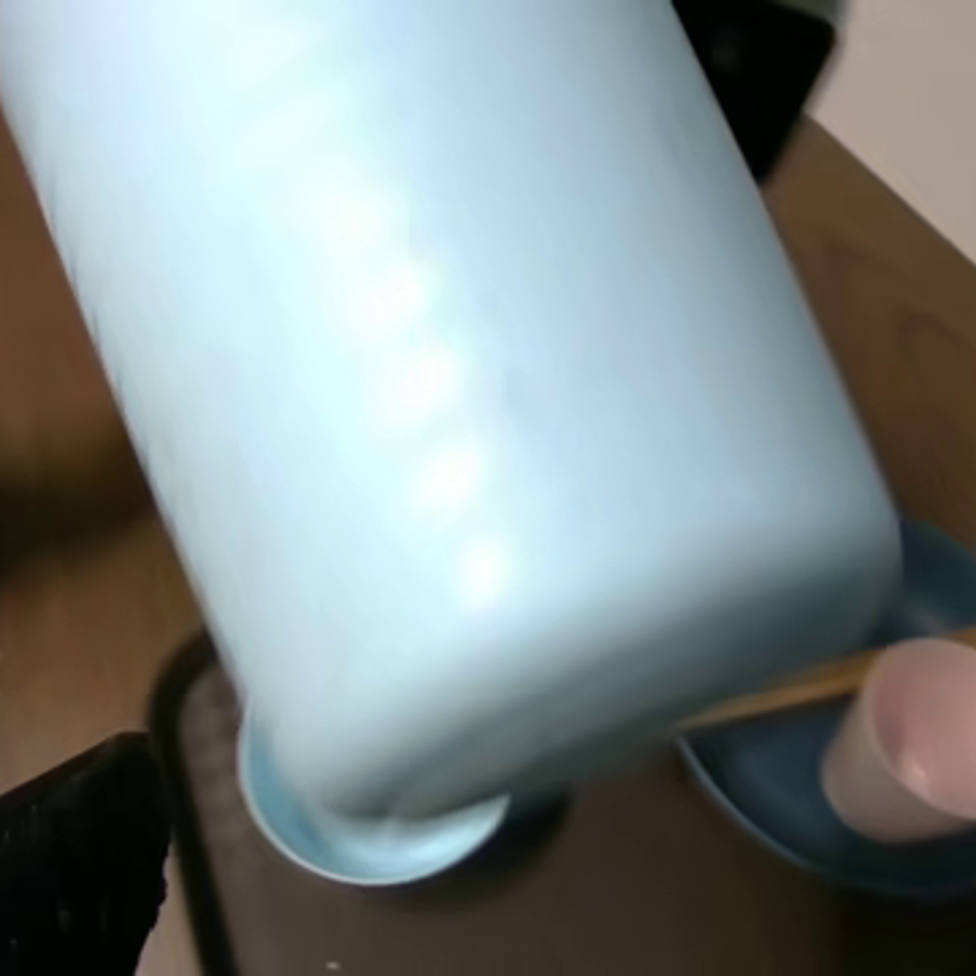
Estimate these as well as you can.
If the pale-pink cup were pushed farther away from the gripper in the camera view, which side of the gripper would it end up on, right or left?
right
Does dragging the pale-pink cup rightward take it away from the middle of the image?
yes
